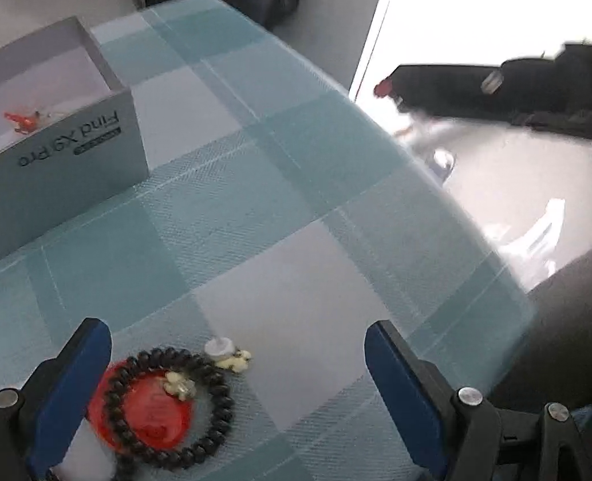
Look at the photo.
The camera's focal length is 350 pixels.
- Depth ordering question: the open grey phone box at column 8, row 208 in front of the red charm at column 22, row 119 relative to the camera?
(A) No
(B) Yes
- (B)
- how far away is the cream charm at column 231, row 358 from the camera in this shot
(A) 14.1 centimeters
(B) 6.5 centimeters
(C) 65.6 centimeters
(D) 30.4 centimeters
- (A)
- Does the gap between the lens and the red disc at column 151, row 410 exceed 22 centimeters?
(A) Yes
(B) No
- (B)
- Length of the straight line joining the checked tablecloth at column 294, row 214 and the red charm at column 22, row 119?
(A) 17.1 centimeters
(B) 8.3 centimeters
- (A)
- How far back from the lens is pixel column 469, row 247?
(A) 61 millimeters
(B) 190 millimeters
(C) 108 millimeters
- (B)
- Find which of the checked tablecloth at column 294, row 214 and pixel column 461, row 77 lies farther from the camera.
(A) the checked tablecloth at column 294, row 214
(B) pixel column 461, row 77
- (A)
